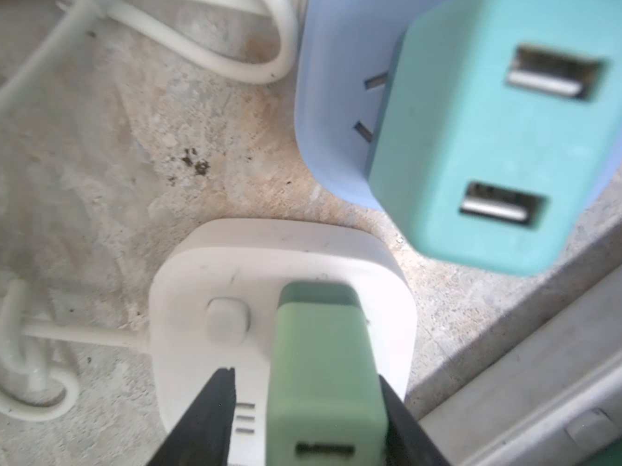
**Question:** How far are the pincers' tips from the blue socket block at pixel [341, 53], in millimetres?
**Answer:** About 90mm

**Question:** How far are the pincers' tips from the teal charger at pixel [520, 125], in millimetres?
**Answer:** About 85mm

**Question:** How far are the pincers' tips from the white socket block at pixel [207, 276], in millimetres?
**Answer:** About 43mm

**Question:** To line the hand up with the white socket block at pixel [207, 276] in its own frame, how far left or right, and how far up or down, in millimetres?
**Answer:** Left: 30mm and up: 21mm

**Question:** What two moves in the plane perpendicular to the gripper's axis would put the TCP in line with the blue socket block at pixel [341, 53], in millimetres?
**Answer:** Right: 12mm and up: 84mm

